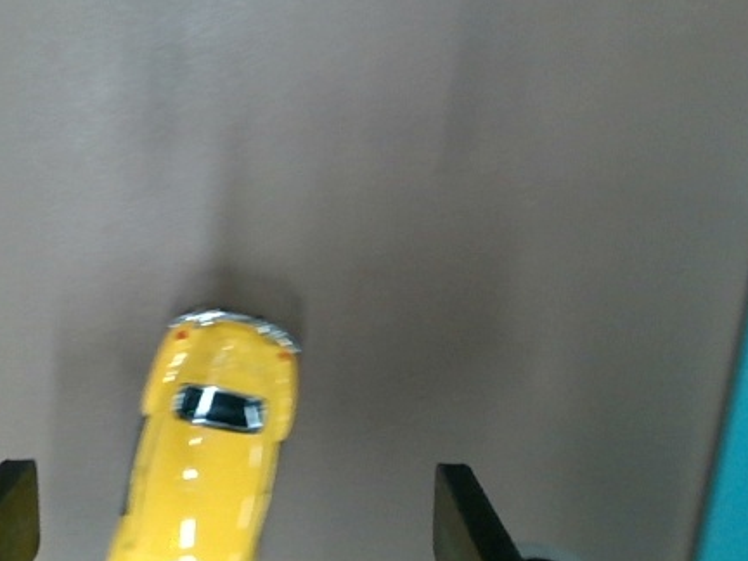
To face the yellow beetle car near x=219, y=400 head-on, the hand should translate 0.8 cm to the left and 0.8 cm up.
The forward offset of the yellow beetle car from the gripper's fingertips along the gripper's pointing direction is 3.4 cm.
